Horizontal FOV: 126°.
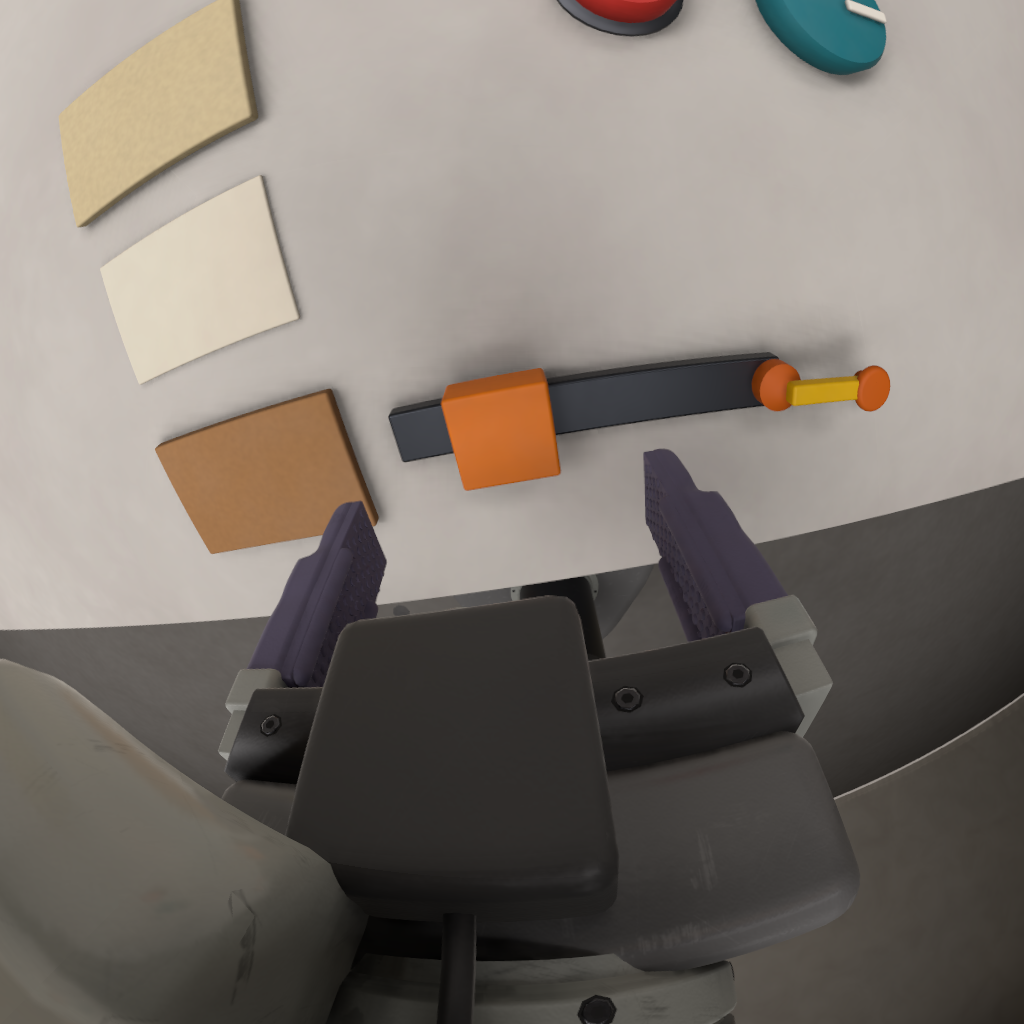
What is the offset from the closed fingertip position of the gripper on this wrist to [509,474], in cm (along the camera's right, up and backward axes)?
(0.1, 1.8, -7.2)

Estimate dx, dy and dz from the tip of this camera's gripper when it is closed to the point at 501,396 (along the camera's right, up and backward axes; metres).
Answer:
(-0.003, 0.052, -0.050)

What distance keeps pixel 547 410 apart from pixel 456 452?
0.158ft

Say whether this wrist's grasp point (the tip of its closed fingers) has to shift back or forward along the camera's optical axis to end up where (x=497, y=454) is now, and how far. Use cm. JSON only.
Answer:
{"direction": "forward", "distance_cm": 6.6}

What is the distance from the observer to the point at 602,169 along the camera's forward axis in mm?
181

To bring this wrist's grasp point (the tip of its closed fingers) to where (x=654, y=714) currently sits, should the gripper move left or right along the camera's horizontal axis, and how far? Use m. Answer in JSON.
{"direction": "right", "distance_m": 0.023}

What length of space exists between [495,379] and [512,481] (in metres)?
0.051

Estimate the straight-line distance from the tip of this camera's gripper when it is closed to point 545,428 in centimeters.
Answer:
7.3

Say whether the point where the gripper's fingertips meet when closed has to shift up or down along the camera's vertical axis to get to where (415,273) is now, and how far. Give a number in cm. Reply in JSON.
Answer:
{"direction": "up", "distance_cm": 11.9}

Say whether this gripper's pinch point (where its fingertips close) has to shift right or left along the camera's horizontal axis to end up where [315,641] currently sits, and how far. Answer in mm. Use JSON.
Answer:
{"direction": "left", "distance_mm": 45}

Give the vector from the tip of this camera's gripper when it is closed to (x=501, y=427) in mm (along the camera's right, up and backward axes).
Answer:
(-3, 39, -58)

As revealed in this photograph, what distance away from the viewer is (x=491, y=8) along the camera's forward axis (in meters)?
0.130

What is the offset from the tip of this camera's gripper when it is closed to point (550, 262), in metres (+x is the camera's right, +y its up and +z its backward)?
(0.021, 0.123, -0.050)

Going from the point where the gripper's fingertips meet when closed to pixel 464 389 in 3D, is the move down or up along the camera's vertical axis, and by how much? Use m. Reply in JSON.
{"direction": "up", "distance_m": 0.058}

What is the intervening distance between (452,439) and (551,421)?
4.8 cm

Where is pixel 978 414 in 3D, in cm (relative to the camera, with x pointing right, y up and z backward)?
(39.3, 8.2, -24.6)

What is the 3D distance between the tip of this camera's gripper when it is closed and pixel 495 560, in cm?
15.6

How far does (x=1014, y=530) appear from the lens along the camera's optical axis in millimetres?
1355

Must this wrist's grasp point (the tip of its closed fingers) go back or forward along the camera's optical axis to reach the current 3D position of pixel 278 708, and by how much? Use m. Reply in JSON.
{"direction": "back", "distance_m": 0.086}

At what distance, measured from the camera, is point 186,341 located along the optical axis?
8.46 inches
